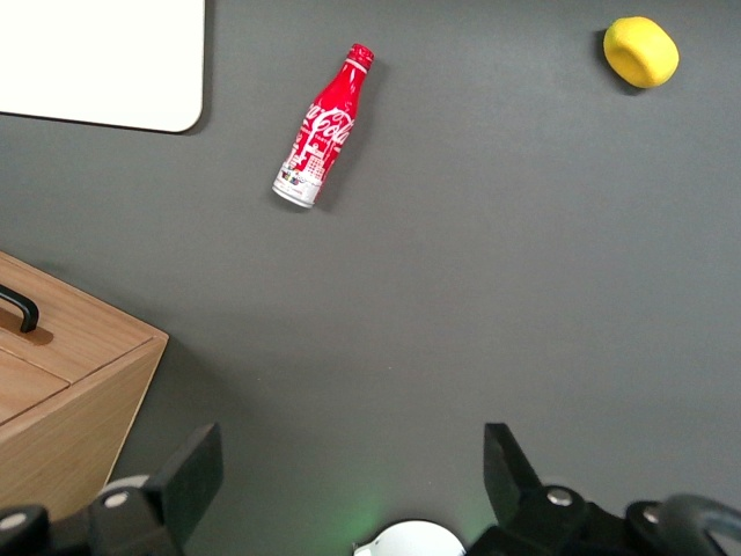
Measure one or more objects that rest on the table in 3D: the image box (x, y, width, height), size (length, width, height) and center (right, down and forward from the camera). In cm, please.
1. yellow lemon: [603, 16, 77, 72], [8.2, 4.9, 5.2], [28.9, -24.5, 48.2] cm

